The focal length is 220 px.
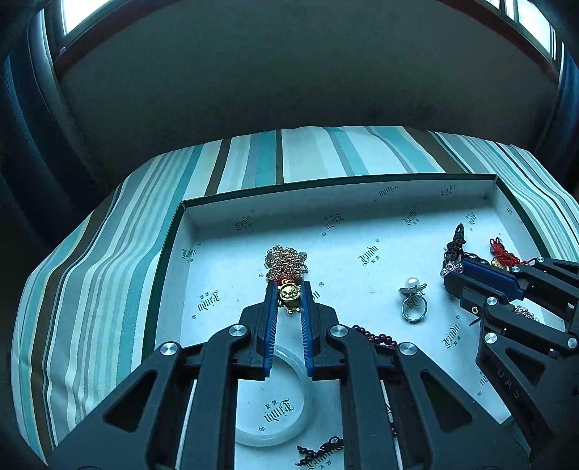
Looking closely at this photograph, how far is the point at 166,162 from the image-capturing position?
0.325 m

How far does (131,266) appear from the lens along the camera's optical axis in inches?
7.17

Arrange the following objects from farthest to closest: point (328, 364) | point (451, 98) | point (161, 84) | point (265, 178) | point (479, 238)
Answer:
point (451, 98)
point (161, 84)
point (265, 178)
point (479, 238)
point (328, 364)

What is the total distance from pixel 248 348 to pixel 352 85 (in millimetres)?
602

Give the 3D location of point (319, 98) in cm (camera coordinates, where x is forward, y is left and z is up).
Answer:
(49.1, -7.9, 34.7)

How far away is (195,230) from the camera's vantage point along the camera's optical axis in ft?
0.614

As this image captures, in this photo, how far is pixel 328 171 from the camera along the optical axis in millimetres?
234

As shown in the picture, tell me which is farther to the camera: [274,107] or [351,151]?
[274,107]

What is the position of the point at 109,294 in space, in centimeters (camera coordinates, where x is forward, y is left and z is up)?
(16.0, 17.7, -6.0)

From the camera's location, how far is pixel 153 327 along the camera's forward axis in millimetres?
112

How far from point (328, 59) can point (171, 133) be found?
460 millimetres

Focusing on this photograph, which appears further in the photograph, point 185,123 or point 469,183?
point 185,123

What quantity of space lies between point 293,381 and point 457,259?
0.496 feet

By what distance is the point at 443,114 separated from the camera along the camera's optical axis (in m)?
0.507

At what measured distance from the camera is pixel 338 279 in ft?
0.506

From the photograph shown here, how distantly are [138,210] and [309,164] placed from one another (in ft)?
0.782

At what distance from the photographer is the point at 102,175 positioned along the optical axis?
52.8 centimetres
